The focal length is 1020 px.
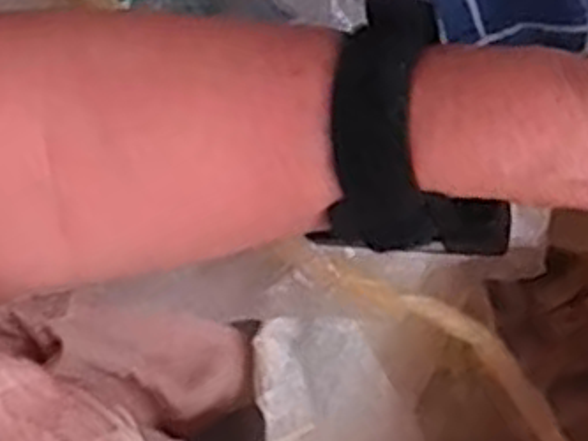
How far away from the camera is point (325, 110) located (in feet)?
0.921

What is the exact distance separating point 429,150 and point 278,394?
0.600 feet

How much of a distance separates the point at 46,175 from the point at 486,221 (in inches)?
5.27

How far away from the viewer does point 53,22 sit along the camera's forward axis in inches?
11.82

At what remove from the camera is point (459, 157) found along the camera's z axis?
0.894 feet

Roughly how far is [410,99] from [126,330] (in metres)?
0.212

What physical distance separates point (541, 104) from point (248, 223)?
0.302 ft

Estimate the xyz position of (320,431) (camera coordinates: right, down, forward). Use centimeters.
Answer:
(1.3, 8.9, 44.6)

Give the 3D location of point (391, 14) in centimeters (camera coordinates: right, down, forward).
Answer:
(2.8, -5.9, 29.1)

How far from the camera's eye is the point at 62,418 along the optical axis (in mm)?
240

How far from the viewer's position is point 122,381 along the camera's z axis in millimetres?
429

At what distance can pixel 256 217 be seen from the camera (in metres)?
0.302

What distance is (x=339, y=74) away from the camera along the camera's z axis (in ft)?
0.920

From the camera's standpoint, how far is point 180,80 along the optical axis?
0.287 m

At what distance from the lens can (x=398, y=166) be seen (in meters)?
0.284

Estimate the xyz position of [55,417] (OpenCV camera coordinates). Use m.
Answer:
(-0.049, 0.041, 0.239)
